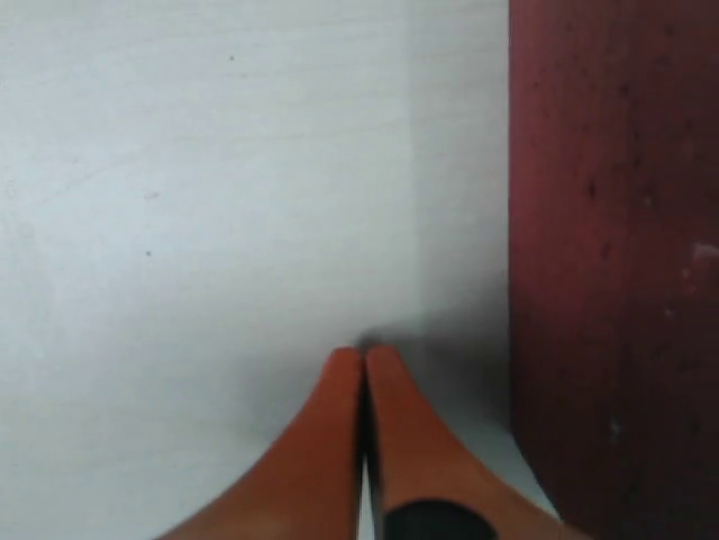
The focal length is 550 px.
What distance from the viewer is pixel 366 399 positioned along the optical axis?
10.0 centimetres

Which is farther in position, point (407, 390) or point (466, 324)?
point (466, 324)

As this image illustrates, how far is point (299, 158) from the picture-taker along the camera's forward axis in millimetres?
119

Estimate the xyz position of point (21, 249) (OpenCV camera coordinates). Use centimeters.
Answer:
(-7.2, 0.1, 11.9)

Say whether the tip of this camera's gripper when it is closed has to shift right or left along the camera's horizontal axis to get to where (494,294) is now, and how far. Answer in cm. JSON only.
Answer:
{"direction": "right", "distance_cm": 3.0}

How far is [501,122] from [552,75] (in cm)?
2.4

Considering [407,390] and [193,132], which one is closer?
[407,390]

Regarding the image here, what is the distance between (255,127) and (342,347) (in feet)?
0.174

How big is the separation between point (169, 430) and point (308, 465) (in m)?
0.069

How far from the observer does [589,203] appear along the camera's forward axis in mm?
87

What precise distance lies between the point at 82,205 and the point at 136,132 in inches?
0.77

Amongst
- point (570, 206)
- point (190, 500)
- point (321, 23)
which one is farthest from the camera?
point (190, 500)

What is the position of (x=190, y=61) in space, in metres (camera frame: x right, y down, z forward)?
(-0.034, -0.037, 0.113)

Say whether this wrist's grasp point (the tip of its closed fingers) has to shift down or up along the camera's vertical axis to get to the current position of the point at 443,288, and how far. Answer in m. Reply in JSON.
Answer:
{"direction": "up", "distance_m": 0.022}

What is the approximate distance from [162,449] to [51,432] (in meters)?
0.025

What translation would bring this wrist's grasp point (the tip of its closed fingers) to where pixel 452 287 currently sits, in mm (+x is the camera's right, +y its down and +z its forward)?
(20, -22, 8)

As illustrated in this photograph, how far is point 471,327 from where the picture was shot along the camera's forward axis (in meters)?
0.130

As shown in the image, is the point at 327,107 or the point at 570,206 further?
the point at 327,107

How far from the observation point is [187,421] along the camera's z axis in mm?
130

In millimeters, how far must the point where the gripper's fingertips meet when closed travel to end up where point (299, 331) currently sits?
21

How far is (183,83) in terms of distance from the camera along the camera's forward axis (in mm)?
114

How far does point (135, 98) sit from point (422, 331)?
8.0 centimetres

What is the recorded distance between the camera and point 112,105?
0.374 ft

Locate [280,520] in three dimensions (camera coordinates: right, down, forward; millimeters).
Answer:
(-9, 30, 61)

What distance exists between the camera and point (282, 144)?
11.8 cm

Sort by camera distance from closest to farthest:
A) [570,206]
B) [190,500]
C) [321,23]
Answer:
[570,206] → [321,23] → [190,500]

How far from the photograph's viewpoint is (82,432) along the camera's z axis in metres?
0.128
